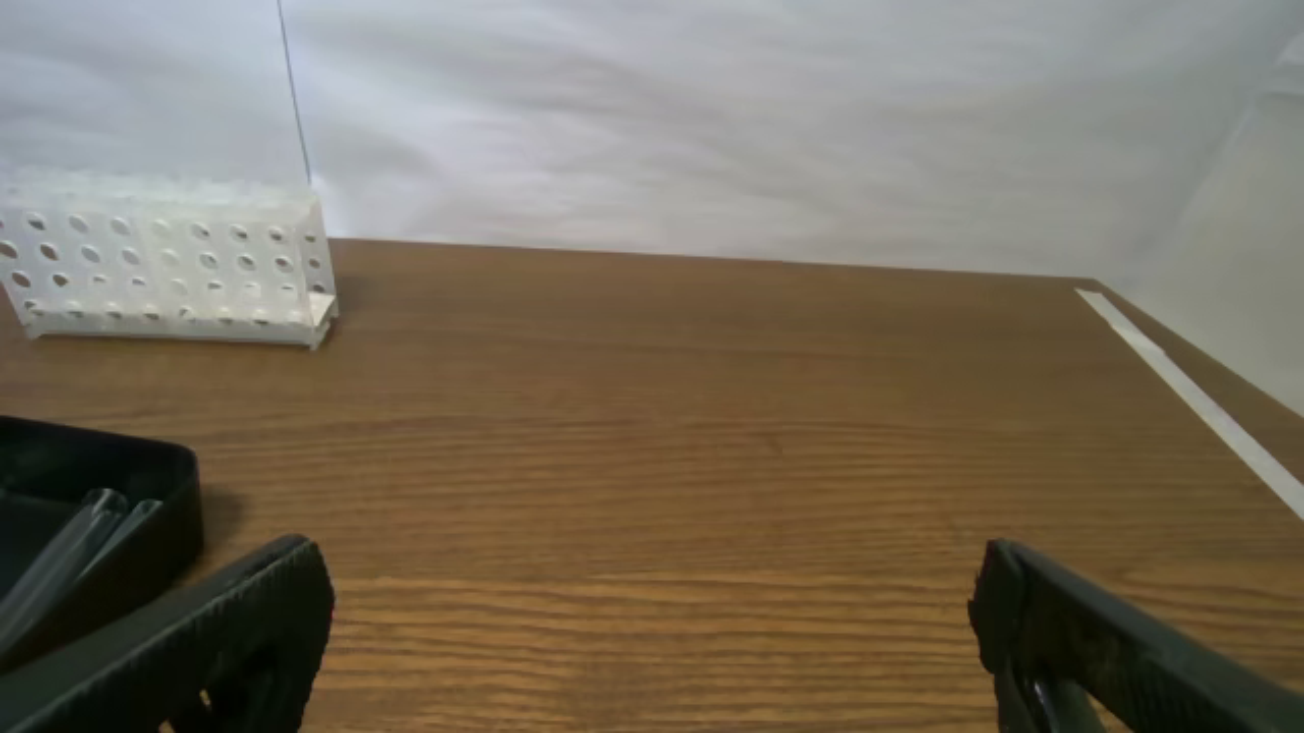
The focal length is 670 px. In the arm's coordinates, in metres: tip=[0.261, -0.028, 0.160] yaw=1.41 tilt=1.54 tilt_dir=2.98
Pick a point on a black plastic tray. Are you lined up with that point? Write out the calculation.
Black plastic tray: at (62, 461)
Spot straight below the gripper: below the image
Offset right in the image ~ -0.270 m
Offset up in the image ~ 0.176 m
Image right, in the arm's axes = (cos(yaw), sin(yaw)) = (cos(1.41), sin(1.41)) = (0.160, 0.987)
Image up, in the arm's axes = (-sin(yaw), cos(yaw)) = (-0.987, 0.160)
Move = offset right * image right + offset up * image up = -0.270 * (0.160, 0.987) + 0.176 * (-0.987, 0.160) = (-0.217, -0.238) m
Goal = tip + move = (0.261, -0.028) + (-0.217, -0.238) = (0.044, -0.266) m
Distance to move = sqrt((-0.217)**2 + (-0.238)**2) = 0.322 m
Lined up (within 0.02 m)? 0.322 >= 0.02, so no
